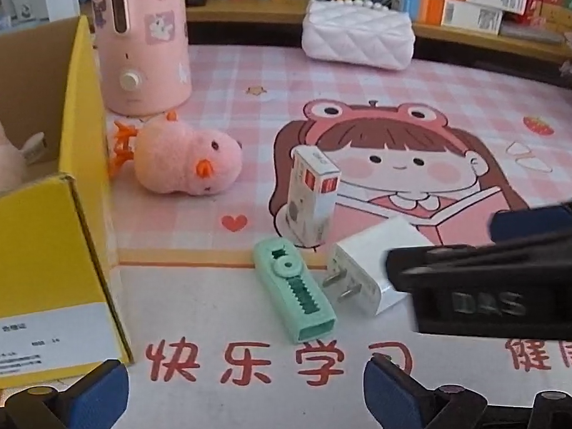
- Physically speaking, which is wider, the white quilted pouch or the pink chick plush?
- the white quilted pouch
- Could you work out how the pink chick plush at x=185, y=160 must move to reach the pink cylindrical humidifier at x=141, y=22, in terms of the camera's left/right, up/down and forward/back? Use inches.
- 1.8 inches left; 5.0 inches up; 1.8 inches forward
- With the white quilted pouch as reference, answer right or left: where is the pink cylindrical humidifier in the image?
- left
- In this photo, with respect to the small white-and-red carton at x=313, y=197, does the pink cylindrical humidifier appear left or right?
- left
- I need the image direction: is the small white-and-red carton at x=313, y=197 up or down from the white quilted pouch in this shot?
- down
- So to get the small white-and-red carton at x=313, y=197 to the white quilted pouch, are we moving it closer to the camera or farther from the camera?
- farther
